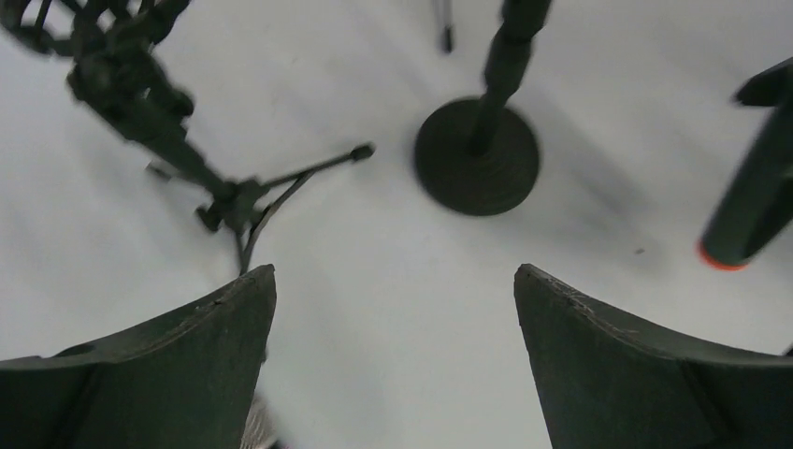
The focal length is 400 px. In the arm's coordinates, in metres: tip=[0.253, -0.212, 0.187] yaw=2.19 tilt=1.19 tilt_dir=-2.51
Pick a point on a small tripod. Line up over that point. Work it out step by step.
Small tripod: pixel (120, 83)
Spot straight below the gripper: (405, 320)
Offset right in the image ≈ -0.113 m
Offset up in the image ≈ 0.078 m
Image right, in the arm's axes = (cos(yaw), sin(yaw)) = (cos(2.19), sin(2.19)) = (-0.580, 0.814)
Image up, in the arm's axes = (-sin(yaw), cos(yaw)) = (-0.814, -0.580)
Move = offset right * image right + offset up * image up = -0.113 * (-0.580, 0.814) + 0.078 * (-0.814, -0.580) = (0.002, -0.137) m
Goal = tip + move = (0.253, -0.212) + (0.002, -0.137) = (0.255, -0.349) m
Distance to move = sqrt(0.002^2 + (-0.137)^2) = 0.137 m
Lined up to begin with (within 0.02 m)? 0.137 >= 0.02, so no
